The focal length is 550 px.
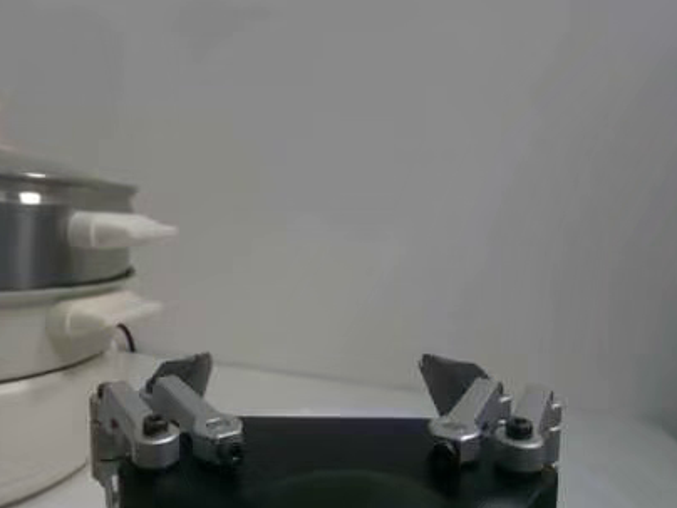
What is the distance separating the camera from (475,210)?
2.225ft

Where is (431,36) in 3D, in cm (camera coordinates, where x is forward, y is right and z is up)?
(66.5, 11.1, 26.4)

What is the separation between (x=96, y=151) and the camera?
0.724 meters

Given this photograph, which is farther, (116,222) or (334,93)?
(334,93)

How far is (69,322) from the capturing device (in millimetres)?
348

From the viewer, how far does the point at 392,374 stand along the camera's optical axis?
2.301ft

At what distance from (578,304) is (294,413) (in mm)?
361

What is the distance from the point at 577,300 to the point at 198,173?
1.625 feet

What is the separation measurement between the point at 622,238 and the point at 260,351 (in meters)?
0.459

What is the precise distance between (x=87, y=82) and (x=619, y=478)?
0.757 meters

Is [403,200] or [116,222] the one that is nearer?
[116,222]

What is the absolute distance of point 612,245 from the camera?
0.668 meters

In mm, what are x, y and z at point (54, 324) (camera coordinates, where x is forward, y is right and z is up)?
(346, -186, -46)

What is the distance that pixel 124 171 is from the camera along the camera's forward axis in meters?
0.722

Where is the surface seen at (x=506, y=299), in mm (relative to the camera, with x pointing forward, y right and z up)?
(684, 202, -54)

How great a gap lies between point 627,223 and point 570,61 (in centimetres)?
20.0

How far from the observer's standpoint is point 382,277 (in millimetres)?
695

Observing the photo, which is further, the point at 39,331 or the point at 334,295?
the point at 334,295

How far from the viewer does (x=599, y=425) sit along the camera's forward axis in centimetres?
63.6

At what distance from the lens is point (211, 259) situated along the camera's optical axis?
71.7 cm

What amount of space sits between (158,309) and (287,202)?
0.310 meters
